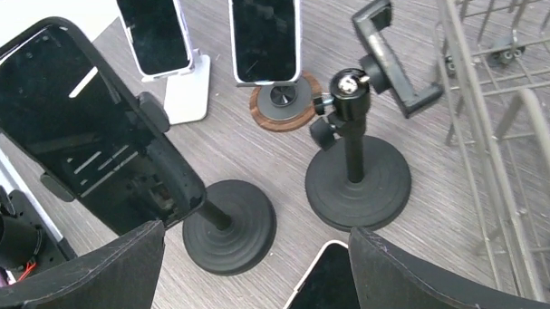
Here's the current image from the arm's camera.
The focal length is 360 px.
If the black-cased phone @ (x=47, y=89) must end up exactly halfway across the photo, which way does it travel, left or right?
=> Right
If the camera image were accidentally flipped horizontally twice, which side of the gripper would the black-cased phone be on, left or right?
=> Left
